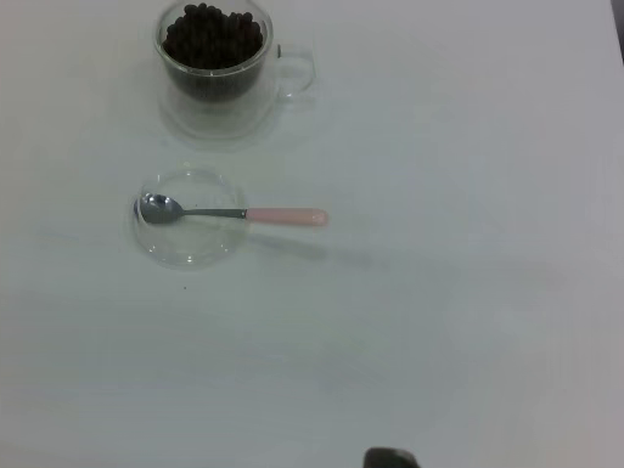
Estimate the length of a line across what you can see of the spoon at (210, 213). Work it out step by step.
Real size: about 14.1 cm
Endpoints: (135, 207), (323, 224)
Size in pixels = sqrt((323 - 135)^2 + (224 - 207)^2) = 189 px
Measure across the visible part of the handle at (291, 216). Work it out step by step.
Real size: about 6.1 cm
Endpoints: (246, 216), (327, 216)
Size in pixels = 327 - 246 = 81 px
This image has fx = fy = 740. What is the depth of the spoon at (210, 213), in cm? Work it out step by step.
Depth = focal length * real size / size in pixels = 740 * 14.1 / 189 = 55.2 cm
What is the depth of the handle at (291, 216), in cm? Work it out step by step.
Depth = focal length * real size / size in pixels = 740 * 6.1 / 81 = 55.7 cm
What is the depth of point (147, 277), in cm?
53.2
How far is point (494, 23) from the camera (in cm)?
64.5
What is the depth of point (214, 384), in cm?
49.3
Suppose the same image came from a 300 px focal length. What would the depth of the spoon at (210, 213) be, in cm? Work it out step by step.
Depth = focal length * real size / size in pixels = 300 * 14.1 / 189 = 22.4 cm
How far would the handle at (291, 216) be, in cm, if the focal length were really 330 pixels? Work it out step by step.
Depth = focal length * real size / size in pixels = 330 * 6.1 / 81 = 24.9 cm
